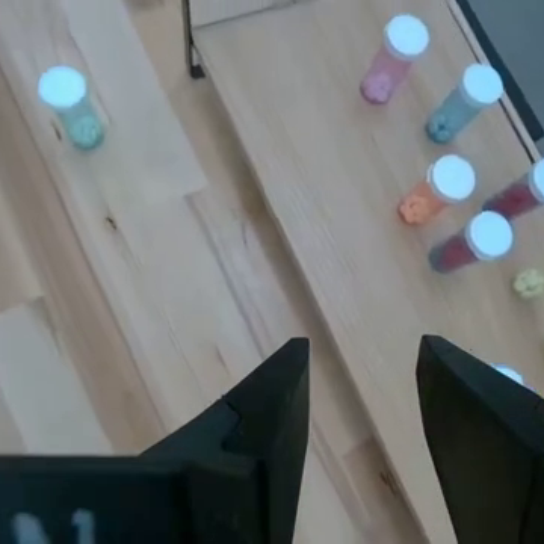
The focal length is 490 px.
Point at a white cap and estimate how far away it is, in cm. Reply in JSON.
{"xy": [452, 179], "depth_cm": 28.0}
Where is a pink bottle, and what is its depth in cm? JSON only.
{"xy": [405, 30], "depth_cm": 29.1}
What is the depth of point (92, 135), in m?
0.34
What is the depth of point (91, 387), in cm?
31.7
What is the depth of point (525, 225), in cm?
35.5
